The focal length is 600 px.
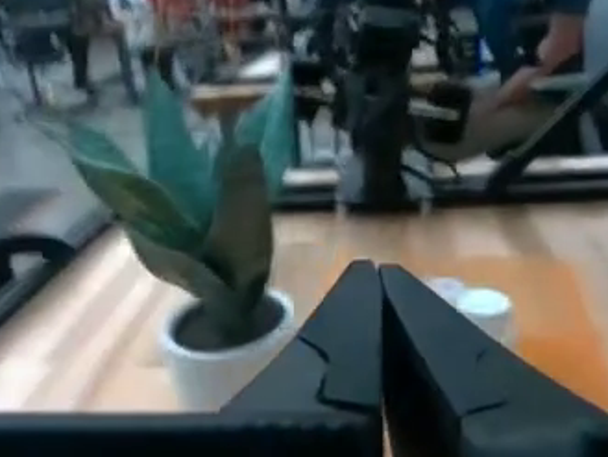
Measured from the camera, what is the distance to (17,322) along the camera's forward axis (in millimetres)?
577

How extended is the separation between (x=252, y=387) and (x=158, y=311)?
0.53 meters

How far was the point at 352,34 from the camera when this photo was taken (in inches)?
22.67

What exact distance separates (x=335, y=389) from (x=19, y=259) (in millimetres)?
699

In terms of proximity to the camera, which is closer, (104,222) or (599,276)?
(599,276)

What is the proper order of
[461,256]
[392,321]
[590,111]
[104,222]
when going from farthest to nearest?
[104,222] → [590,111] → [461,256] → [392,321]

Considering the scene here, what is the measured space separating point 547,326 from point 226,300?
0.27m

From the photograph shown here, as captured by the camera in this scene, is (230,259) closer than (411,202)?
Yes

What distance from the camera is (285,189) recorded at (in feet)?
2.61

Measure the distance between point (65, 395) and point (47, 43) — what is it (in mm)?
4434

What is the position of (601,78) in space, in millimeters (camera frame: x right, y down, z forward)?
(344, -173, 665)

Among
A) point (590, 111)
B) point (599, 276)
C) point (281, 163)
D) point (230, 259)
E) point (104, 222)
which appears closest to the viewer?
point (230, 259)

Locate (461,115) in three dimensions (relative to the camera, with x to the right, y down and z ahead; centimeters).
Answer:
(15.4, -11.1, 57.5)

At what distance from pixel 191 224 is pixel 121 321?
250mm

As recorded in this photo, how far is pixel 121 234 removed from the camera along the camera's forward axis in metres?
0.76

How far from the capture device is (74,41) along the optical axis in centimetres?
435.8

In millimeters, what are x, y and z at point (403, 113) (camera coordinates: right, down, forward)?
(99, -113, 581)

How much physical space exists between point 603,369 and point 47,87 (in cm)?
461.8

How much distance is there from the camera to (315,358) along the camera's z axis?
0.07 meters

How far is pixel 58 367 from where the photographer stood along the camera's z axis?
0.51 metres

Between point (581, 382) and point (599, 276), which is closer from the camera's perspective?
point (581, 382)

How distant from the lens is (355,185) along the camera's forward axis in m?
0.76

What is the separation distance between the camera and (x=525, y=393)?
0.06 metres
